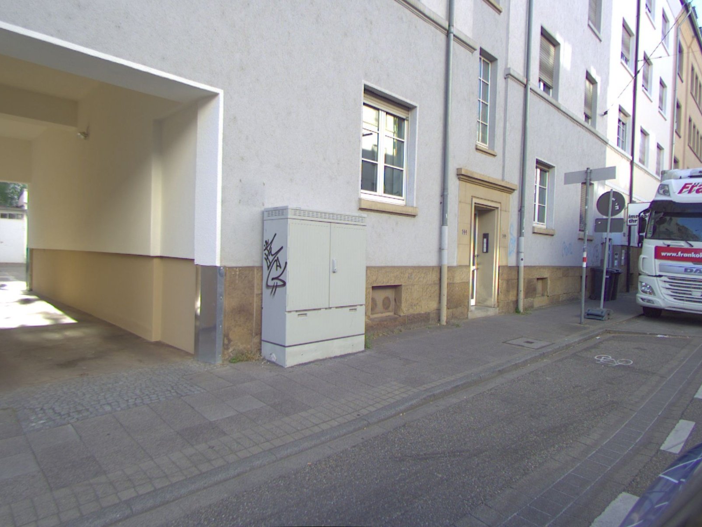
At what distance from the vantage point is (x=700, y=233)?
10.6 meters

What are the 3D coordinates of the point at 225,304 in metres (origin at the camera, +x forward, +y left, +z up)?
(5.03, 1.47, -0.46)

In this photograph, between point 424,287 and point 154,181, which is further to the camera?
point 424,287

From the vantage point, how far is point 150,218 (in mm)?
6011

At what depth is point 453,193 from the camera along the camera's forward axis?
28.8 feet

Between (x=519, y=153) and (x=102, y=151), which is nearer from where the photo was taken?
(x=102, y=151)

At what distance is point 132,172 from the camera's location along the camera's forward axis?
6509mm

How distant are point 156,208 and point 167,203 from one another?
0.24 metres

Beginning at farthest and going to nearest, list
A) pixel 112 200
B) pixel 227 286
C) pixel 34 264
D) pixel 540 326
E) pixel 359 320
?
pixel 34 264 → pixel 540 326 → pixel 112 200 → pixel 359 320 → pixel 227 286

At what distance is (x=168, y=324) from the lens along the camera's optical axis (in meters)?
6.07

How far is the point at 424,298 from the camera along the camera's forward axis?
8059mm

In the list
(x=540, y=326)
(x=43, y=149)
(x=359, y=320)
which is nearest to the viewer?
(x=359, y=320)

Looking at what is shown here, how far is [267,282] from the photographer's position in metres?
5.37

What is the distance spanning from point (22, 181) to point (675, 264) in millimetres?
17435

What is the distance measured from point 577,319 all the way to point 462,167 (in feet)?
13.9

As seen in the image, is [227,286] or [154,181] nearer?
[227,286]

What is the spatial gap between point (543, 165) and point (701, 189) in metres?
3.48

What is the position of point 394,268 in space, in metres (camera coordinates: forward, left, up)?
(7.37, -0.73, -0.08)

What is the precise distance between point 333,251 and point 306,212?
0.64 meters

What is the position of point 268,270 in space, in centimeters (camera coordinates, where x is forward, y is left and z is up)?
(536, 103, -8)

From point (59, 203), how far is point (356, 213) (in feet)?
25.5

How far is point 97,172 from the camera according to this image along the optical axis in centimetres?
771

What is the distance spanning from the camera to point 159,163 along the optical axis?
607cm
